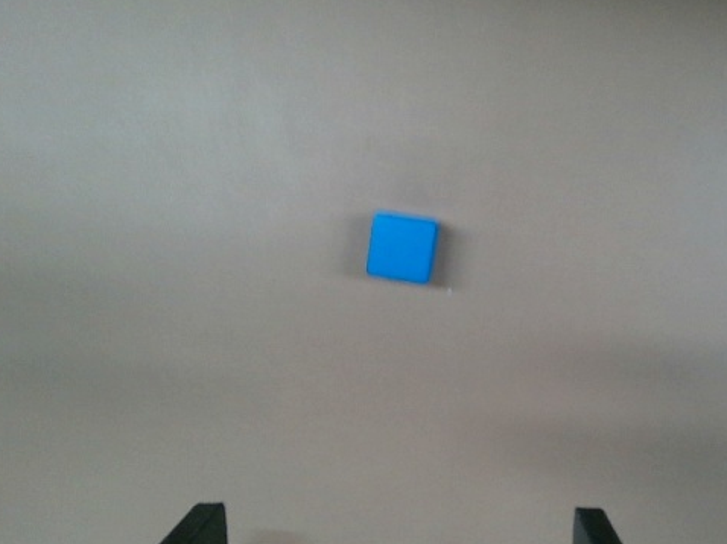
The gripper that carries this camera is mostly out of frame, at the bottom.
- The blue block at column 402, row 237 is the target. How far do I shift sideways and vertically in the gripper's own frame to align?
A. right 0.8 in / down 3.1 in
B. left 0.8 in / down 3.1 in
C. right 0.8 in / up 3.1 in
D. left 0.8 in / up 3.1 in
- D.
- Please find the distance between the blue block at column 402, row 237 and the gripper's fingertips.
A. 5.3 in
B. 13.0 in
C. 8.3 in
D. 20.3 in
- B.
